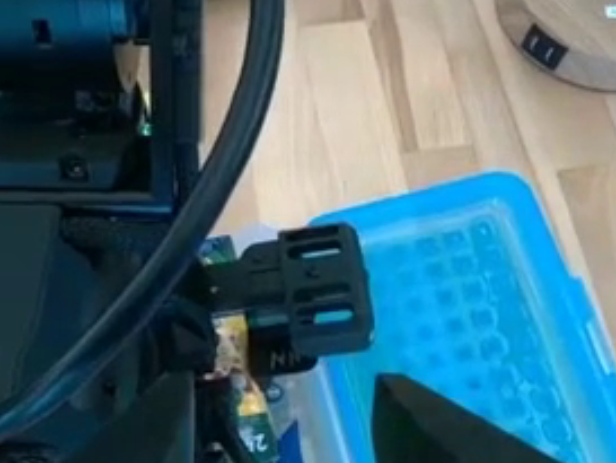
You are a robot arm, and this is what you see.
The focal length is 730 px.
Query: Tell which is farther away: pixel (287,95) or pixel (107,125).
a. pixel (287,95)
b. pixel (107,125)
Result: a. pixel (287,95)
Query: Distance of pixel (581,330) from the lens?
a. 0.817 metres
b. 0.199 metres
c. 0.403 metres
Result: c. 0.403 metres
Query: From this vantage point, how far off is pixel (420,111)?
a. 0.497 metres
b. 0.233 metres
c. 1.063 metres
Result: a. 0.497 metres
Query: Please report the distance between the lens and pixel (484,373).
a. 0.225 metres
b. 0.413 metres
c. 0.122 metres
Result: b. 0.413 metres
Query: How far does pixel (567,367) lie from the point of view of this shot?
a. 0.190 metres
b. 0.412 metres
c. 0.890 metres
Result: b. 0.412 metres
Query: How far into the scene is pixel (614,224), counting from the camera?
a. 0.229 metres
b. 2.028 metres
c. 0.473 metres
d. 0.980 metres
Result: c. 0.473 metres
